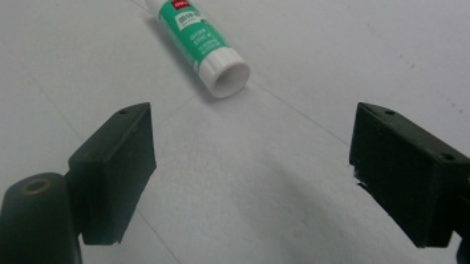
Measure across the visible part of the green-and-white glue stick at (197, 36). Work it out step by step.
Physical size: about 2.3 cm
Edges: (179, 49), (211, 26)
Size in the image = sqrt((211 - 179)^2 + (49 - 26)^2) = 39 px
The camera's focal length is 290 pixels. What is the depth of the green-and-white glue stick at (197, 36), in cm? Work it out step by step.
Distance from the camera = focal length * physical size / size in the image = 290 * 2.3 / 39 = 17.1 cm
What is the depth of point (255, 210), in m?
0.13
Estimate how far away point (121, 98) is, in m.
0.17
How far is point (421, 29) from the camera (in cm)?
19.0
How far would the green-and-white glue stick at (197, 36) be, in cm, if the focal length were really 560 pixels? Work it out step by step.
Distance from the camera = focal length * physical size / size in the image = 560 * 2.3 / 39 = 33.0 cm
